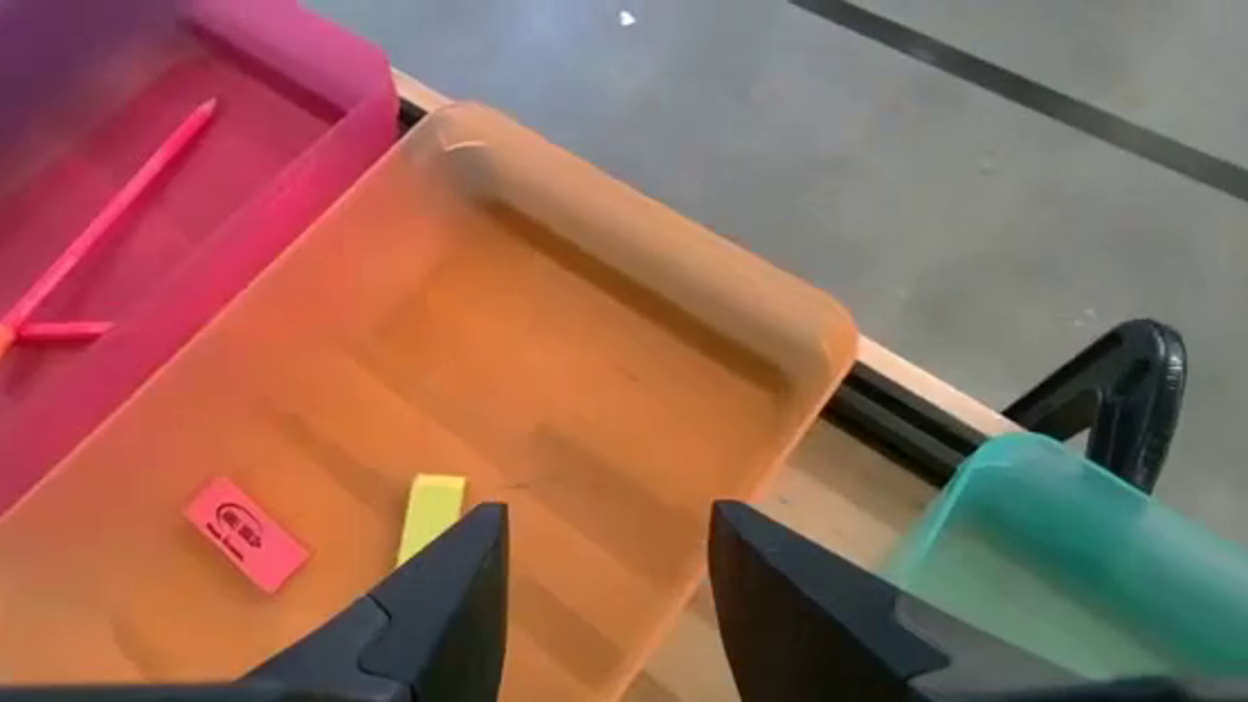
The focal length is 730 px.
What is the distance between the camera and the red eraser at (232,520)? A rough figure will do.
Looks like 28 centimetres.
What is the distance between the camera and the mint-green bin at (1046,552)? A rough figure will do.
Looks like 26 centimetres.
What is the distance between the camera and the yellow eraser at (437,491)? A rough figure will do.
Looks like 29 centimetres.
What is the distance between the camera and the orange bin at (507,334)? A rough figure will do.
Looks like 32 centimetres.
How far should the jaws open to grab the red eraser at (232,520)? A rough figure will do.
Around 2 centimetres, I'd say.
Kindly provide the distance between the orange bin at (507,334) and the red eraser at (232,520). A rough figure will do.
Looks like 14 centimetres.
